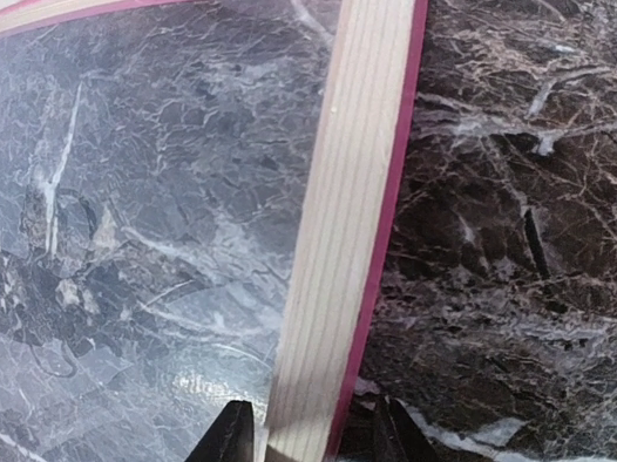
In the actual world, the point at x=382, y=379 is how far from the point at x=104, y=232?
Around 10.3cm.

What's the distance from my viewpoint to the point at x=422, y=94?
Its depth is about 9.2cm.

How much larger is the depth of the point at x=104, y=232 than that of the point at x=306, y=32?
Something like 2.8cm.

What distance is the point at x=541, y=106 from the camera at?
Maybe 8.2cm.

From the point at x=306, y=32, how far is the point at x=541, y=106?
My estimate is 6.5cm.

